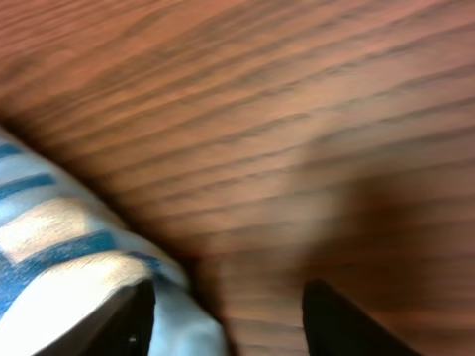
How far must the arm move sideways so the gripper is aligned with the cloth near 27,252?
A) right by 6.5 centimeters
B) left by 6.5 centimeters
B) left by 6.5 centimeters
How much reach is still needed along the approach axis to get level with the cloth near 27,252? Measure in cm.
1.2 centimeters
